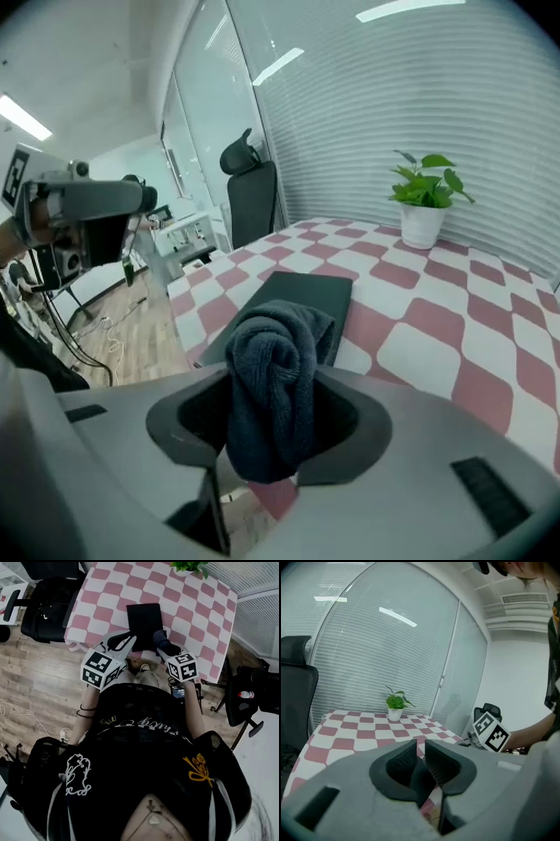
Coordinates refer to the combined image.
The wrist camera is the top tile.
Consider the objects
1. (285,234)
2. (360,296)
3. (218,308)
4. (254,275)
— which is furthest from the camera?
(285,234)

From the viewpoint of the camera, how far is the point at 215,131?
2.966 ft

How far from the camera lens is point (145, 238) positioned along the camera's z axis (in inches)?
55.55

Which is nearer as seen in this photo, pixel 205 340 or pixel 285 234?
pixel 205 340

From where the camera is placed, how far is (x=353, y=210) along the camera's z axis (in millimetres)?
559

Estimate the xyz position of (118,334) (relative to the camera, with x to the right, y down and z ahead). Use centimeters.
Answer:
(-186.2, 65.3, 136.6)

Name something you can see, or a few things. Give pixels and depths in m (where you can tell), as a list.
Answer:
- small potted plant (424, 208)
- bunched dark blue cloth (275, 372): 0.080 m
- notebook (303, 299): 0.246 m

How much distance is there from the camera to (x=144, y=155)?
2.079m

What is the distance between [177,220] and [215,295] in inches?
81.17

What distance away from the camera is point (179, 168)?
192.9 centimetres

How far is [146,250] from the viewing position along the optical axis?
1.457 meters

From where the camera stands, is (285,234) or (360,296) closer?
(360,296)

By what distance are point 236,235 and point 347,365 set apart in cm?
97.9

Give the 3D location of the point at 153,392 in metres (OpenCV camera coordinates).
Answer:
(-0.053, 0.048, 0.050)

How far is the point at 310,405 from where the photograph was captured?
0.252 ft

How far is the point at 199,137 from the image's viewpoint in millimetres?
1108

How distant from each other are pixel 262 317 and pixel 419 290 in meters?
0.265

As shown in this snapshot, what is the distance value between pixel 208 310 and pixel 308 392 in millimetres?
253
